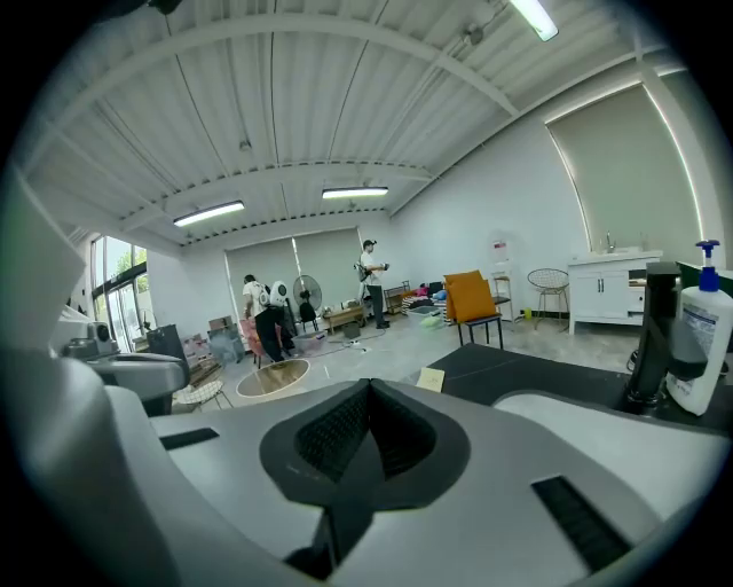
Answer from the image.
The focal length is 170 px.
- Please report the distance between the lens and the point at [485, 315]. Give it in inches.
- 59.2in.
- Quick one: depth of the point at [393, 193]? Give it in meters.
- 3.859m.
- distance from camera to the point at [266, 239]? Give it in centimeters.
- 382.2cm.
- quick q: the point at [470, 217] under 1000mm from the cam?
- No.
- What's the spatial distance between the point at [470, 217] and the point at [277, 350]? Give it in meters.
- 4.000m.
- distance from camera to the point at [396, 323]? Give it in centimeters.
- 367.7cm.
